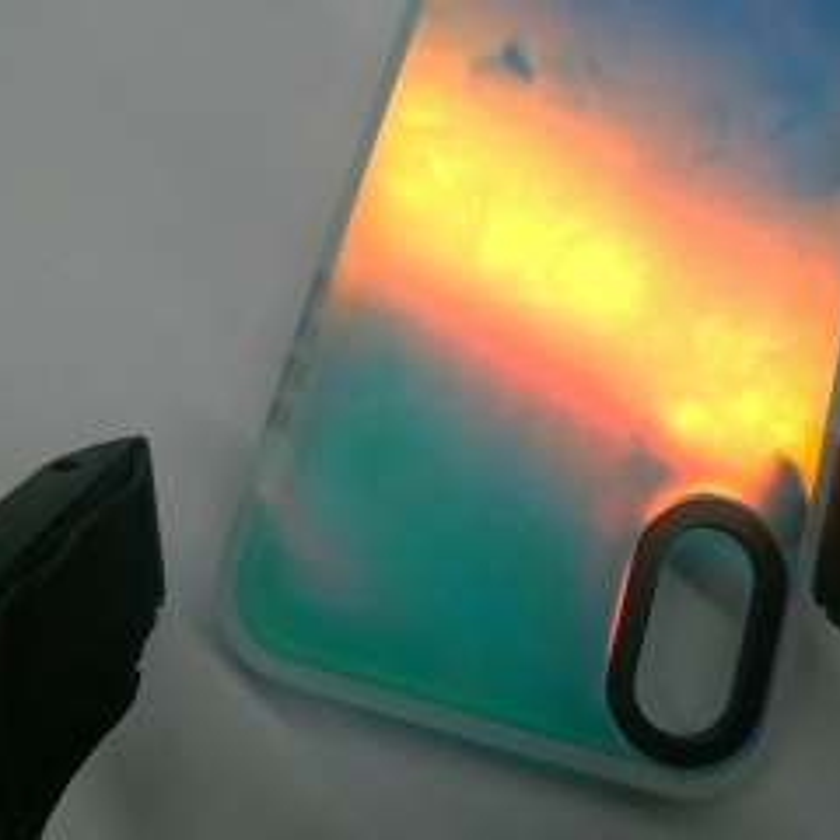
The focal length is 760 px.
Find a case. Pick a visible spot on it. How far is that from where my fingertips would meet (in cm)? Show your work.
Where the fingertips would meet: at (478, 478), depth ≈ 11.2 cm
Case: at (547, 428), depth ≈ 10.9 cm
Forward = object depth − fingertip depth = 10.9 − 11.2 = -0.3 cm
Right of the fingertips ≈ 1.0 cm
Down from the fingertips ≈ -0.7 cm
Total distance = √(forward² + right² + down²) = √((-0.3)² + 1.0² + (-0.7)²) = 1.3 cm
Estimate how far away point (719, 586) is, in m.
0.104
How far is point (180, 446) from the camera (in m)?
0.113
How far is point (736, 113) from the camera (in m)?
0.120
